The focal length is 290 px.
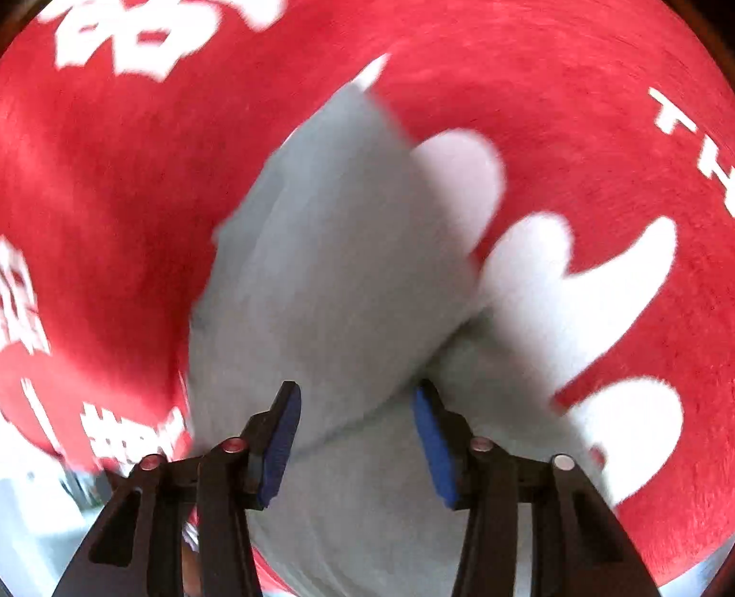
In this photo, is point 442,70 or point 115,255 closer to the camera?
point 442,70

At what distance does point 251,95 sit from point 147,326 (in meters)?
0.310

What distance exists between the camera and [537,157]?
0.094 meters

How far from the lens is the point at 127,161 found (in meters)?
0.159

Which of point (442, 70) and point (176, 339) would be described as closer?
point (442, 70)

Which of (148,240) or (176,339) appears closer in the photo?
(148,240)

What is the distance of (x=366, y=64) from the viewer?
0.467 ft

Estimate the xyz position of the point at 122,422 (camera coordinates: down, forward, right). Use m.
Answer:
(0.285, 0.460, -0.572)

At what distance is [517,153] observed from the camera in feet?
0.323

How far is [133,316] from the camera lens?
279mm

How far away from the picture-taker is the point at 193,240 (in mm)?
274

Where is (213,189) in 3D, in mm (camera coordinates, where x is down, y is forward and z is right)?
(-108, 243, -148)

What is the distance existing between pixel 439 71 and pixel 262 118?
16.0 centimetres

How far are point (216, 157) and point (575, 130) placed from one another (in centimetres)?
26.5

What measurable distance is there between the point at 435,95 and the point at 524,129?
4.9 cm

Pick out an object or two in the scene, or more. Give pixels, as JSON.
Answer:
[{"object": "red cover", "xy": [101, 204]}, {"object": "grey garment", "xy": [325, 276]}]

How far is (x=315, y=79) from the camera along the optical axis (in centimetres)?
17.1

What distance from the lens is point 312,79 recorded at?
0.172 metres
